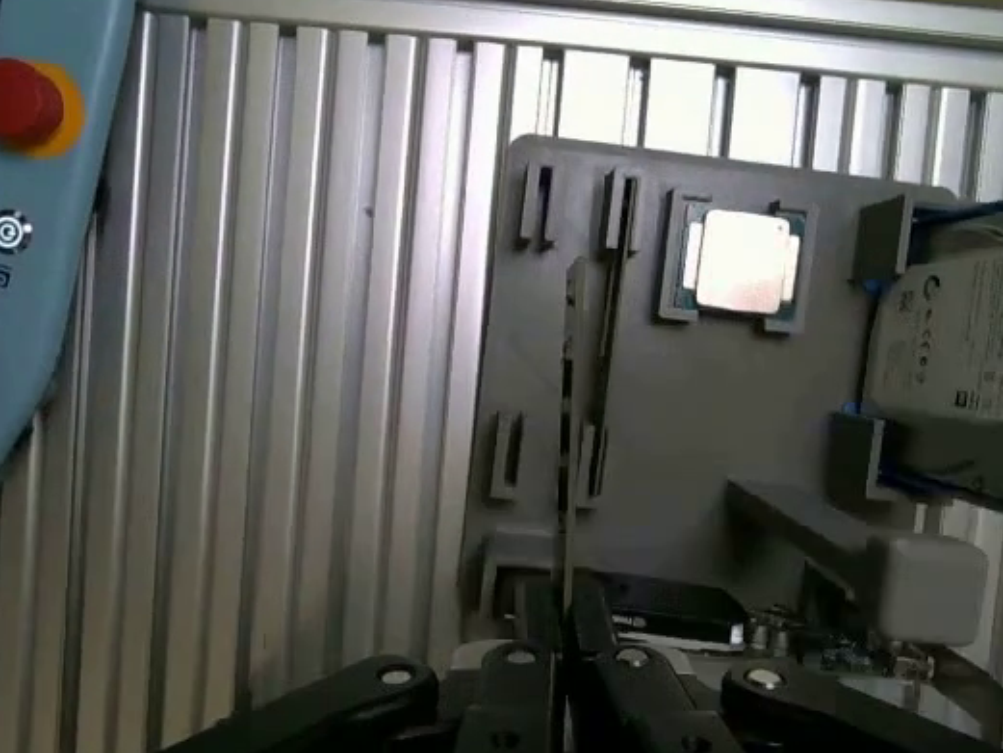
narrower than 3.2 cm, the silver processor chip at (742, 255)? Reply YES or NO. NO
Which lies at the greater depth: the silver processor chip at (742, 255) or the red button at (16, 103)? The silver processor chip is deeper.
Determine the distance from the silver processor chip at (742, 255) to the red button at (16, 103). Somewhere around 29.0 cm.
